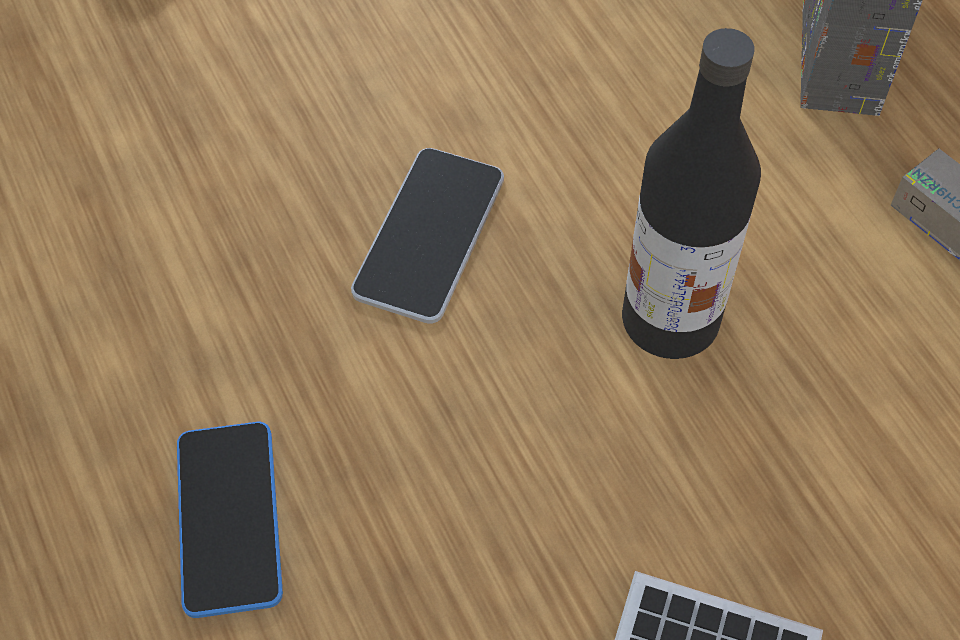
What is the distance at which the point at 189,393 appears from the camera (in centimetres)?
101.7

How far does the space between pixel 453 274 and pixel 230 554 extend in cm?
27.7

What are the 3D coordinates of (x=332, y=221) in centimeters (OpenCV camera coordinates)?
(-11.9, -8.0, 109.8)

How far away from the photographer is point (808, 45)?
1.148 metres

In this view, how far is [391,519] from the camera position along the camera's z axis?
0.963m

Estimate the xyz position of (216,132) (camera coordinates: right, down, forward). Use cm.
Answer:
(-22.3, -15.8, 114.7)

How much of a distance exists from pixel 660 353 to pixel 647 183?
0.595 feet

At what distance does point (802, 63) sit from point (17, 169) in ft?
2.204

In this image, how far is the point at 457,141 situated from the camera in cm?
113.9

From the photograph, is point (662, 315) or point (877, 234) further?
point (877, 234)

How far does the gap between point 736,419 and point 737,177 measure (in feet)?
0.717

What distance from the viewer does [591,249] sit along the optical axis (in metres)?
1.081

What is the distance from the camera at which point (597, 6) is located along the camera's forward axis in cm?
121.8

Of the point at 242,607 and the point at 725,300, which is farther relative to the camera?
the point at 725,300

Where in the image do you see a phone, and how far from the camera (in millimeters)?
(428, 235), 1080 millimeters

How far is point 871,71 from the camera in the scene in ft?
3.624

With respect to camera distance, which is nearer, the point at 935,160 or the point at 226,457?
the point at 226,457

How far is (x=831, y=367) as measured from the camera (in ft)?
3.358
